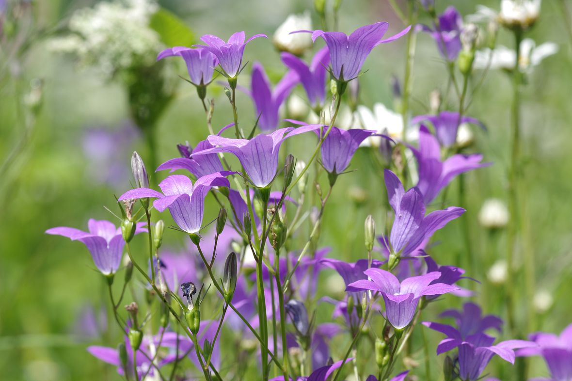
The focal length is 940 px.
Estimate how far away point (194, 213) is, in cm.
26.8
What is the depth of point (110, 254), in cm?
29.8
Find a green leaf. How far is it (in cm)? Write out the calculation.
Location: (171, 29)
Opposite edges: (152, 15), (191, 44)
Size in the image = √((191 − 152)² + (44 − 15)²) = 49 px
True size ≈ 2.5 cm
Distance from the camera = focal length × true size / size in the image = 940 × 2.5 / 49 = 48.0 cm
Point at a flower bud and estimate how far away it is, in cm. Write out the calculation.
Location: (229, 277)
Opposite edges: (227, 304), (232, 251)
Size in the image = √((232 − 227)² + (304 − 251)²) = 53 px
True size ≈ 1.5 cm
Distance from the camera = focal length × true size / size in the image = 940 × 1.5 / 53 = 26.6 cm
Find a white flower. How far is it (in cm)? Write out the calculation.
Location: (510, 56)
Opposite edges: (474, 62), (558, 50)
Size in the image = √((558 − 474)² + (62 − 50)²) = 85 px
True size ≈ 4.0 cm
Distance from the camera = focal length × true size / size in the image = 940 × 4.0 / 85 = 44.2 cm
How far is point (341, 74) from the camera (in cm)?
27.8
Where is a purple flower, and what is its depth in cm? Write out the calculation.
Location: (257, 152)
Opposite edges: (193, 156), (320, 126)
Size in the image = √((320 − 193)² + (156 − 126)²) = 130 px
True size ≈ 3.6 cm
Distance from the camera = focal length × true size / size in the image = 940 × 3.6 / 130 = 26.0 cm
